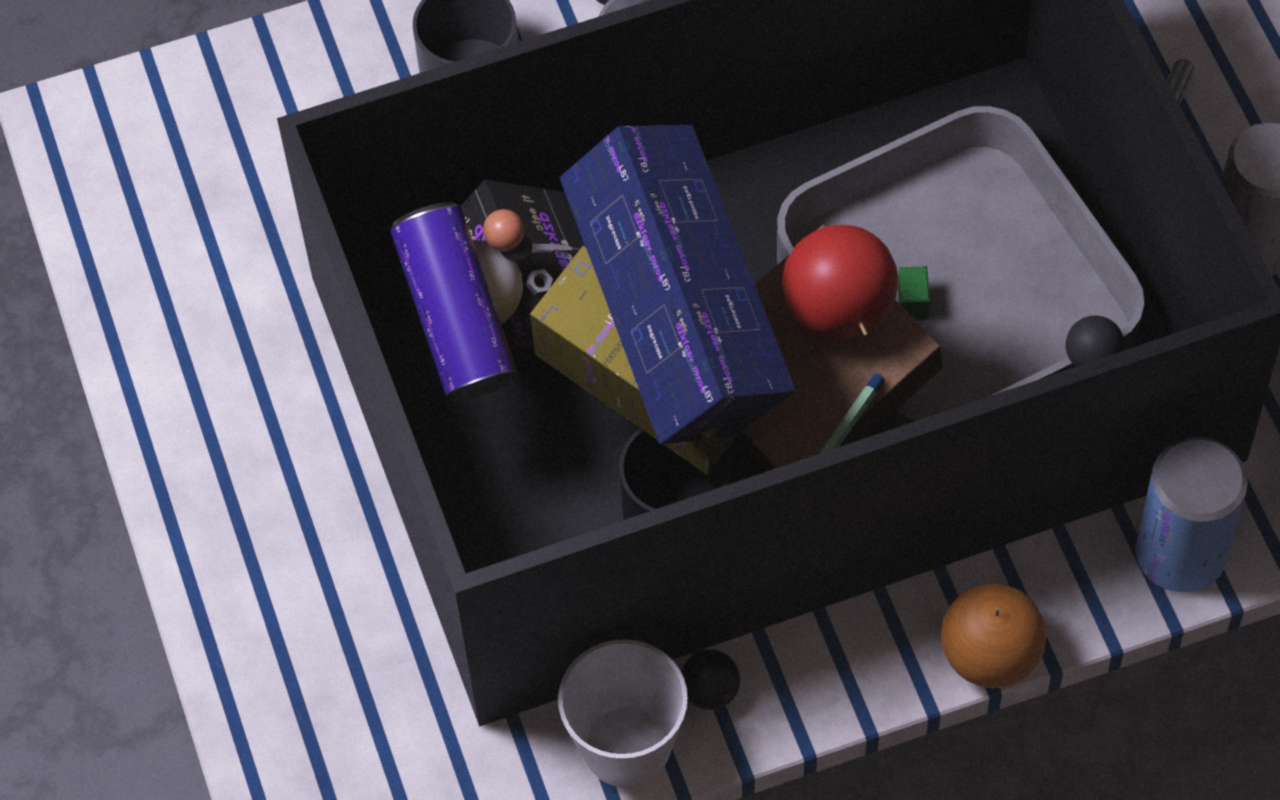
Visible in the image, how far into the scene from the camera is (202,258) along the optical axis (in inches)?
101.03

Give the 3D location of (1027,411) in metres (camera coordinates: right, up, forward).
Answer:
(0.262, -0.008, 2.252)

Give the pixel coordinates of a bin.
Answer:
[978, 250]

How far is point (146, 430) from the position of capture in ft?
8.18

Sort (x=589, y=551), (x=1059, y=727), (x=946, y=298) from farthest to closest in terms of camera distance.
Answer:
(x=1059, y=727)
(x=946, y=298)
(x=589, y=551)

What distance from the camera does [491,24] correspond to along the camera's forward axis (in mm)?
2629

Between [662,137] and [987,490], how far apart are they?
1.109ft

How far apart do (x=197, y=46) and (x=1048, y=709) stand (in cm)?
98.6

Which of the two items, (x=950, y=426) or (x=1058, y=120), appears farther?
(x=1058, y=120)

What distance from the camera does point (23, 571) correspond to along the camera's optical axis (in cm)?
311.8

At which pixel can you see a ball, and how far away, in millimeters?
[1093,340], 2400 millimeters

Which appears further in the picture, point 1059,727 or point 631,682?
point 1059,727

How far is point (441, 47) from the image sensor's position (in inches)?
104.25

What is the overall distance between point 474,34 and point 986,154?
0.42 metres

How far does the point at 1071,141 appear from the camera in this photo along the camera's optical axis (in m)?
2.58

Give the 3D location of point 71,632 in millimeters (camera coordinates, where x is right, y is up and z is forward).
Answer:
(-528, -216, 3086)

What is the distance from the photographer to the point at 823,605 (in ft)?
7.89

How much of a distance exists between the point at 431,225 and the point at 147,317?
1.022 ft

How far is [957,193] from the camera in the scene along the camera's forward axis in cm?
256.8
